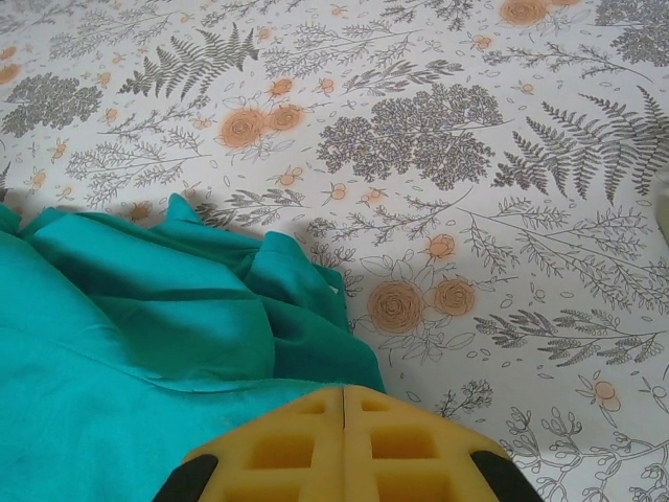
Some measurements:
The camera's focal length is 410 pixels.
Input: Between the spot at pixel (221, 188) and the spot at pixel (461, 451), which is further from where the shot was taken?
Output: Farther: the spot at pixel (221, 188)
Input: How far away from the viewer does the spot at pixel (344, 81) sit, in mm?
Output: Its depth is about 379 mm.
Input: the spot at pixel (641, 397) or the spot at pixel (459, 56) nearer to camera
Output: That's the spot at pixel (641, 397).
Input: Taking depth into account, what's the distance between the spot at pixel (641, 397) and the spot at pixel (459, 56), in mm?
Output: About 299 mm, straight-line.
